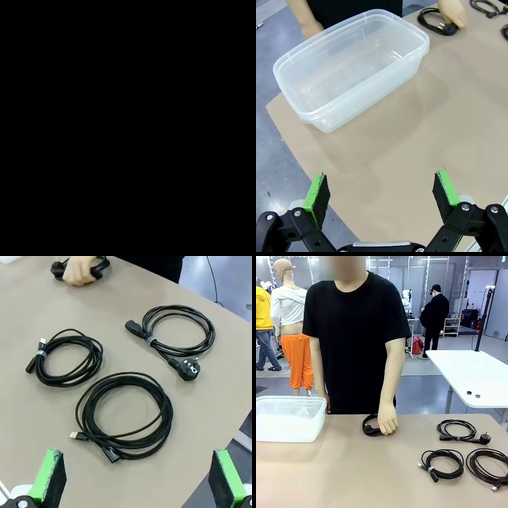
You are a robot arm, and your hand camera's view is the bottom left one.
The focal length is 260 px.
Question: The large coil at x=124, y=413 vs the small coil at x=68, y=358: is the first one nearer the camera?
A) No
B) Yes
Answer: B

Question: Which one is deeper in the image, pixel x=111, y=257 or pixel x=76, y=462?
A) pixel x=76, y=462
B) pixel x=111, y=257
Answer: B

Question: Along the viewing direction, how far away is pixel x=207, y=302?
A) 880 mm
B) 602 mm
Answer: B

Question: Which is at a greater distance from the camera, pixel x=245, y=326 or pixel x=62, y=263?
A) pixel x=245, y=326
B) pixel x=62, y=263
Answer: B

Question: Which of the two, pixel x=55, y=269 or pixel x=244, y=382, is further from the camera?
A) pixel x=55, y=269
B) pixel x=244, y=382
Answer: A

